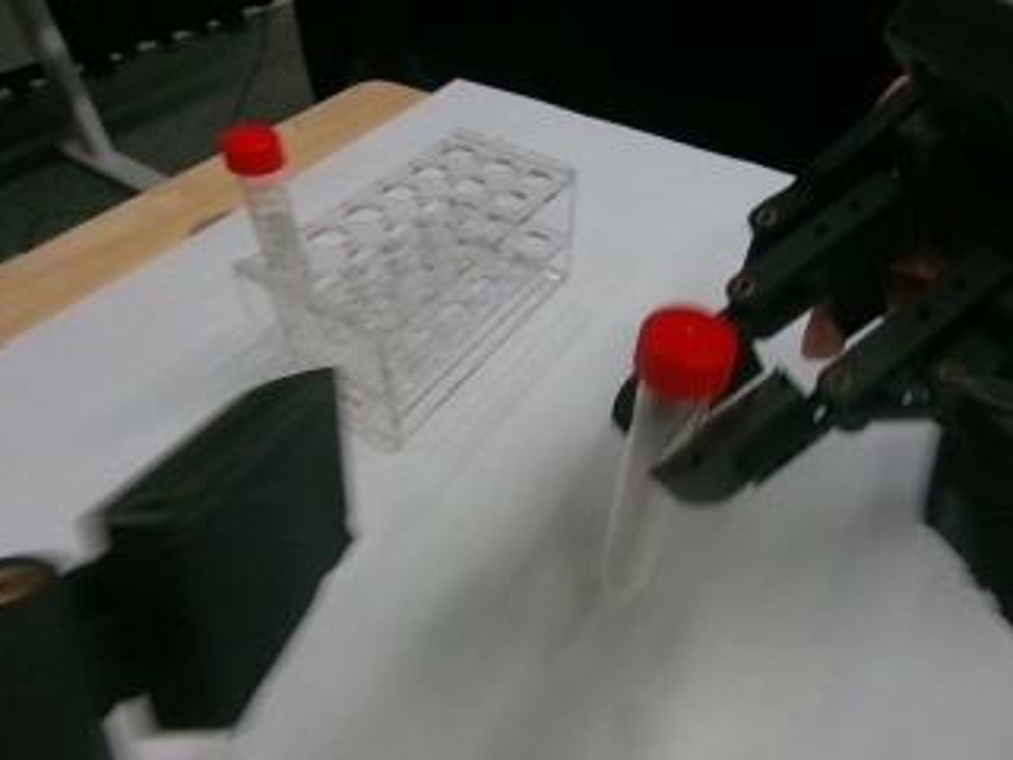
- For the red cap @ (688,337), is its width over 0.4 in? Return a boolean.
= True
- What's the distance to the red cap @ (688,337) from the camera position, in inches? Round it. Just the number.
= 6
